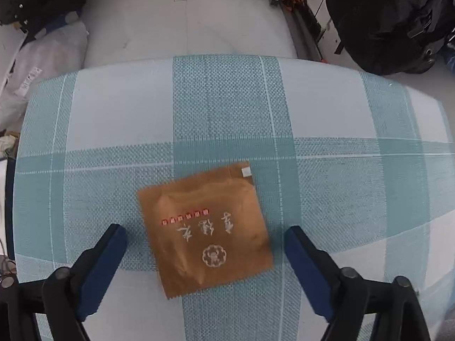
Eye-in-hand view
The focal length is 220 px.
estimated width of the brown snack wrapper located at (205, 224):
63 mm
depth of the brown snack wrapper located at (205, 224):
113 mm
